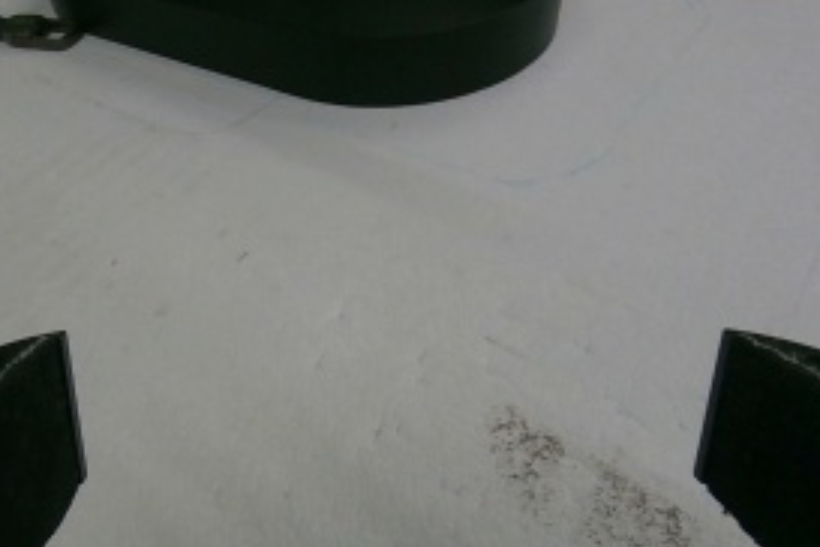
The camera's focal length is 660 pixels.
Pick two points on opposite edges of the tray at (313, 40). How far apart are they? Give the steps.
True span ≈ 21.8 cm
Edge pixels: (100, 39), (551, 39)
Apparent span = 551 − 100 = 451 px
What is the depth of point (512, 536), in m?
0.14
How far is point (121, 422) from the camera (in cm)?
17.6
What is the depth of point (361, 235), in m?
0.21
